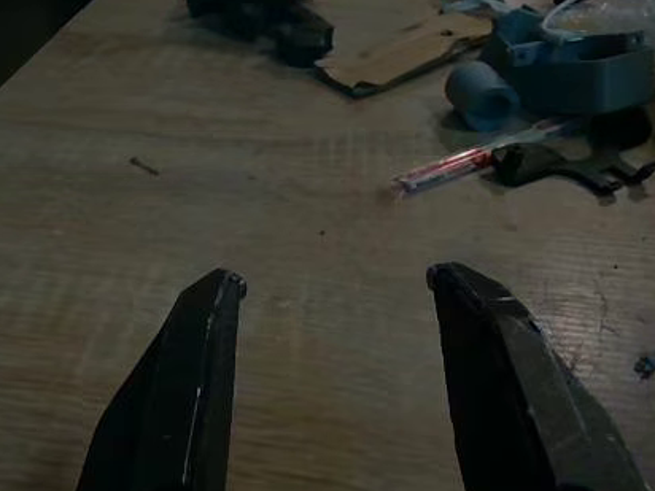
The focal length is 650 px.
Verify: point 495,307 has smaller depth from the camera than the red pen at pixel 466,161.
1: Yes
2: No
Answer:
1
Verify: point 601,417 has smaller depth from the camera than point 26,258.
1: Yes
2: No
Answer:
1
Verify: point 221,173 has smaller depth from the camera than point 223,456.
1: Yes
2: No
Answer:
2
